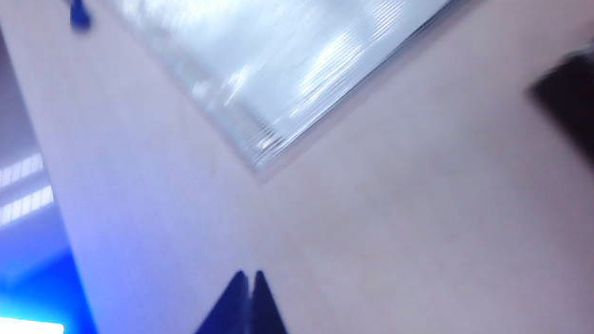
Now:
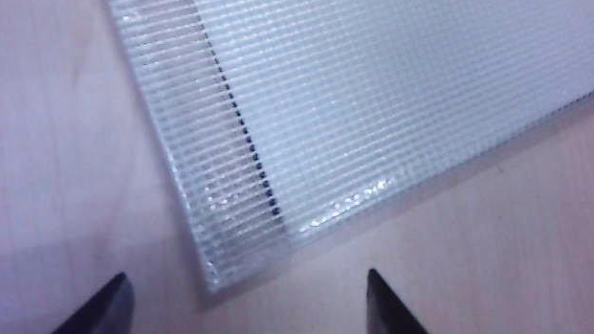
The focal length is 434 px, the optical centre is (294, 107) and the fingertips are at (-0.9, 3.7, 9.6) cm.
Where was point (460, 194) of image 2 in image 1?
[366, 104]
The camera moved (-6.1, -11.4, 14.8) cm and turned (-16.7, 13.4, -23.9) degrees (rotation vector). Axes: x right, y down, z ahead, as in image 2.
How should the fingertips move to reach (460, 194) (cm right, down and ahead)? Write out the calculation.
Match in image 1: (366, 104)
Lens distortion: small
With the camera's turn undone = (366, 104) rotated by (16.7, -13.4, 23.9) degrees = (289, -13)
Shift in y = -13 − 194 = -207 px
Pixels from centre = -13 − 107 = -120 px
Depth = (focal length × move down − pixels from centre × move ahead) / shift = (434 × (-11.4) − (-120) × 14.8) / (-207) = (-4947.6 − (-1776)) / (-207) = -3171.6 / (-207) = 15.3 cm
Right of the camera = (x − centre x) × depth / focal length = (460 − 294) × 15.3 / 434 = 5.9 cm
Down from the camera = (y − centre y) × depth / focal length = (194 − 107) × 15.3 / 434 = 3.1 cm
From the fingertips = (right, down, depth) − fingertips = (5.9, 3.1, 15.3) − (-0.9, 3.7, 9.6) = (6.8, -0.6, 5.7) cm
Would the fingertips close on that exact spot? no
